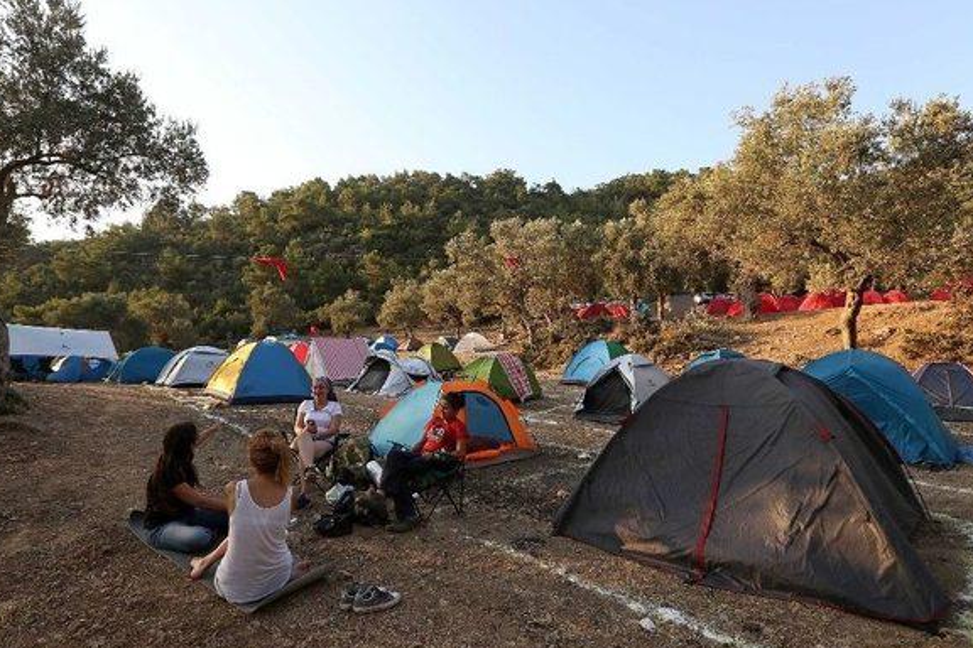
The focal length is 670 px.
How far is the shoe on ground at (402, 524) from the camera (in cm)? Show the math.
Endpoints: (386, 528), (419, 522)
True size ≈ 33.4 cm
Apparent size = sqrt((419 - 386)^2 + (528 - 522)^2) = 34 px
Depth = focal length * true size / apparent size = 670 * 33.4 / 34 = 658.2 cm
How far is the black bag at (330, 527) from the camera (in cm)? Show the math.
Endpoints: (313, 524), (352, 527)
True size ≈ 37.6 cm
Apparent size = sqrt((352 - 313)^2 + (527 - 524)^2) = 39 px
Depth = focal length * true size / apparent size = 670 * 37.6 / 39 = 645.9 cm
